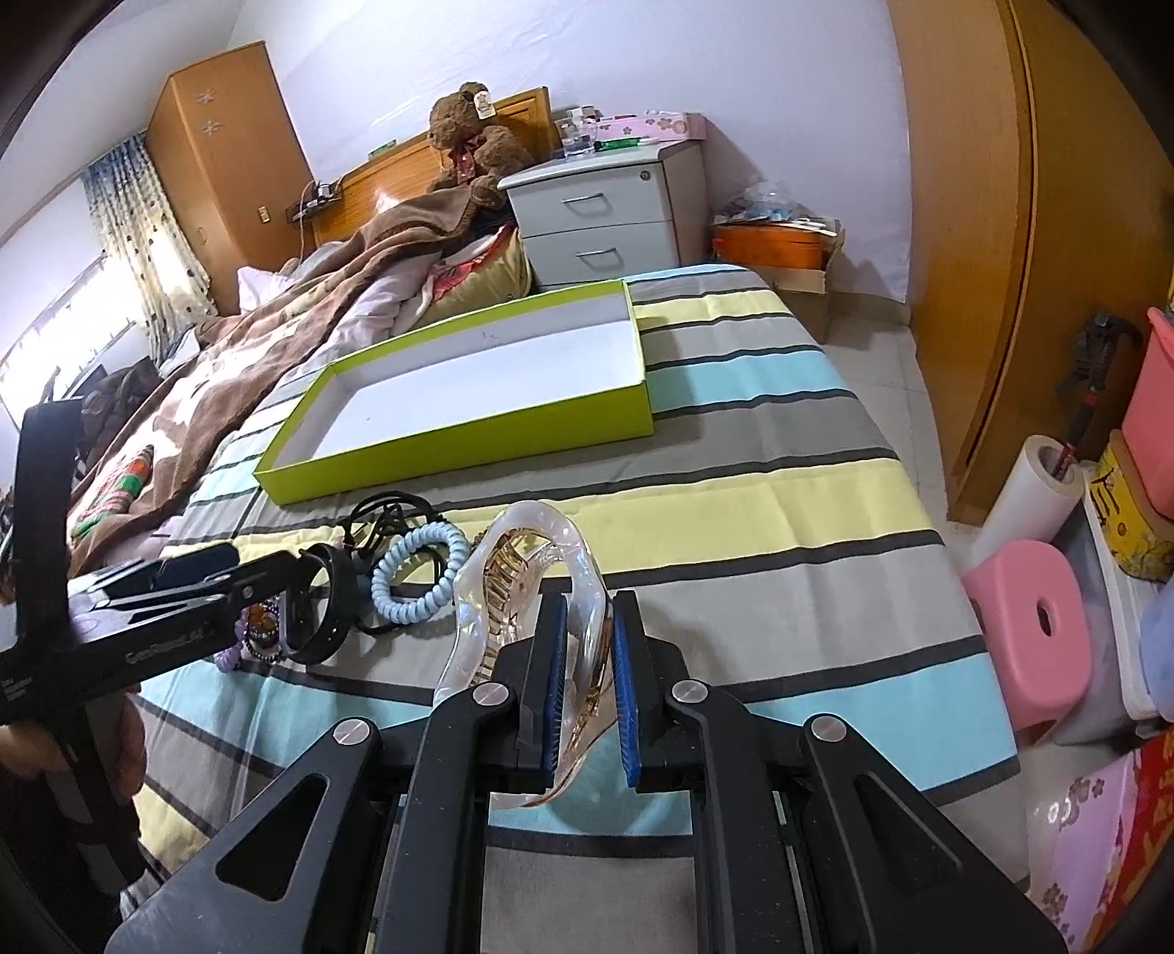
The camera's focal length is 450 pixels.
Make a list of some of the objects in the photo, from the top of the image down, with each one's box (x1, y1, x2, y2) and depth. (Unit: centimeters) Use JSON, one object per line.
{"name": "brown teddy bear", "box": [429, 82, 533, 208], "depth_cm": 92.5}
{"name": "gray drawer cabinet", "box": [500, 141, 708, 288], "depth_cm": 86.5}
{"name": "brown blanket", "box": [70, 186, 477, 575], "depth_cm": 102.5}
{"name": "green and white box", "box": [255, 280, 653, 504], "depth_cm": 30.2}
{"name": "light blue coil bracelet", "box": [371, 521, 471, 626], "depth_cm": 18.2}

